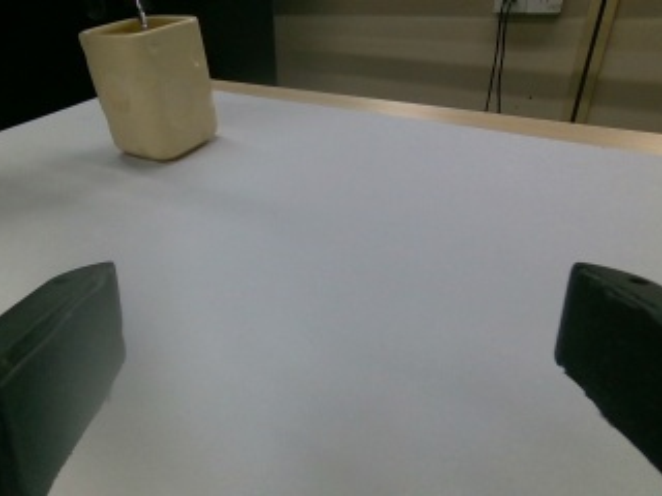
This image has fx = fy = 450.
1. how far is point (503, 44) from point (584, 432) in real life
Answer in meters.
1.373 meters.
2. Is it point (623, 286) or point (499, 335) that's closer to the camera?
Point (623, 286).
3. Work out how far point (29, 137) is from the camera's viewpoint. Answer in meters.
0.481 meters.
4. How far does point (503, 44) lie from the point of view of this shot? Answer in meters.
1.313 meters.
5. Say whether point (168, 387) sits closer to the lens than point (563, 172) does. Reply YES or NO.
YES.
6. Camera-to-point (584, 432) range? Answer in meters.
0.170 meters.
